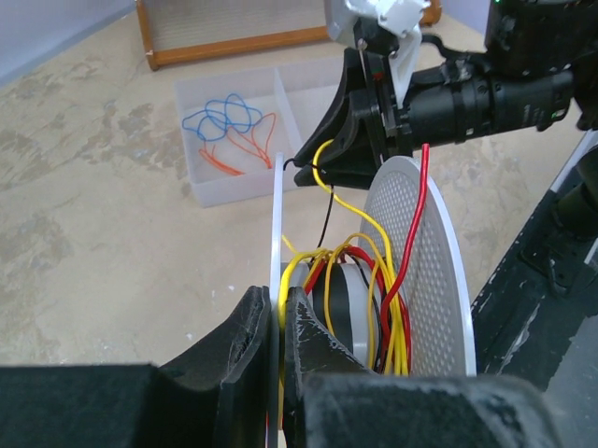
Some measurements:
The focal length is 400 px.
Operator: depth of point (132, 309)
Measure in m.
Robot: 0.456 m.
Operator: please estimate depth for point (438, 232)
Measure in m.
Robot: 0.154 m.
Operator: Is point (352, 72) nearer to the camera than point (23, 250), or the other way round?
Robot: Point (352, 72).
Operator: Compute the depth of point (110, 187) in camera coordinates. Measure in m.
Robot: 0.525 m.
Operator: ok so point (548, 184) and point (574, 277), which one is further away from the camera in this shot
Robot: Point (548, 184).
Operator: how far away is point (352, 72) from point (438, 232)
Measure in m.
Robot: 0.168 m.
